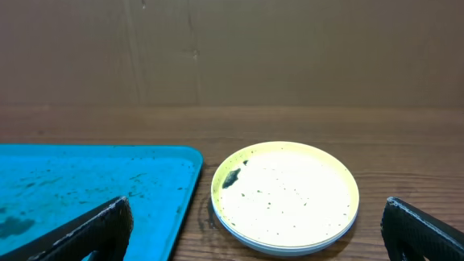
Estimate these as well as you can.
Along where the gripper points, the separation between its tips and the yellow-green plate at (285,196) is 190 millimeters.
To line up with the yellow-green plate at (285,196), the gripper must shift right.
